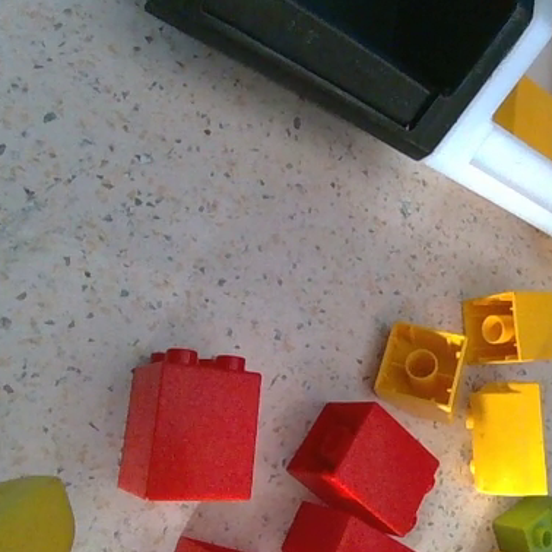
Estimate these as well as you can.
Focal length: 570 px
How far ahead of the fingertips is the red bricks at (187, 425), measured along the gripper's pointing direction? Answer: The forward distance from the fingertips along the gripper's axis to the red bricks at (187, 425) is 2.4 in.
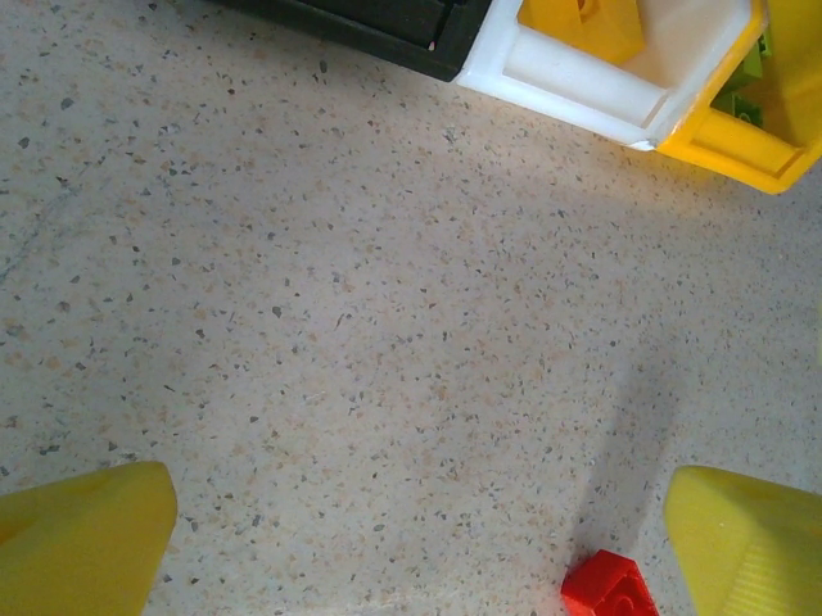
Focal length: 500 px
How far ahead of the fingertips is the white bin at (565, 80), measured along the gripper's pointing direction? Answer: The forward distance from the fingertips along the gripper's axis to the white bin at (565, 80) is 6.9 in.
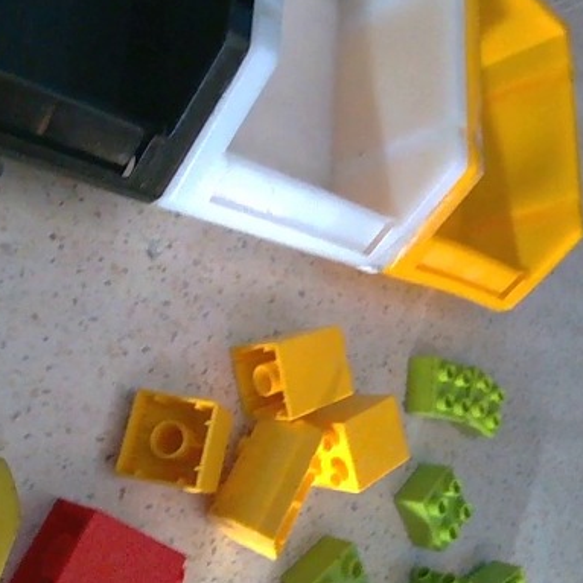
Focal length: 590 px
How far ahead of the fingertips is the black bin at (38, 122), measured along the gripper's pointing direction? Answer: The forward distance from the fingertips along the gripper's axis to the black bin at (38, 122) is 4.5 in.
